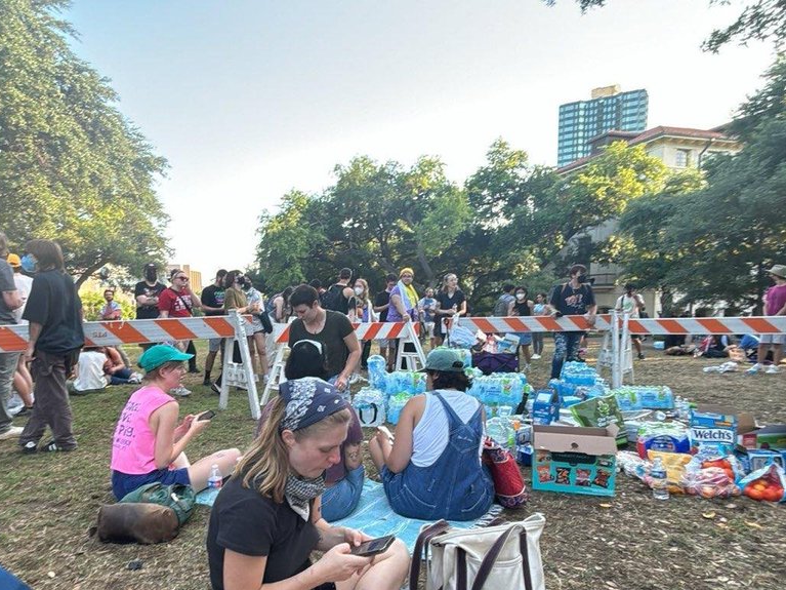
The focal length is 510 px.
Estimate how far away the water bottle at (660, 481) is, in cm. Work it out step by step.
Endpoints: (655, 457), (662, 500)
Physical size ≈ 36.8 cm
Size in pixels = √((662 − 655)² + (500 − 457)²) = 44 px
Depth = focal length × physical size ÷ size in pixels = 510 × 36.8 ÷ 44 = 426.5 cm
